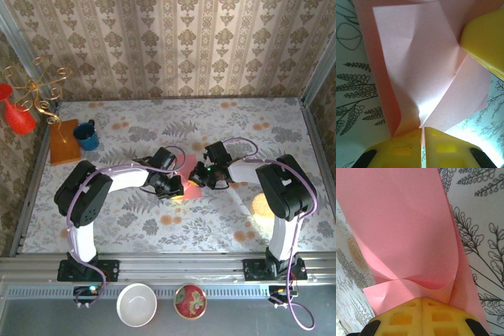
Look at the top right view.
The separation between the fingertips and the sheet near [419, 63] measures 50 millimetres.
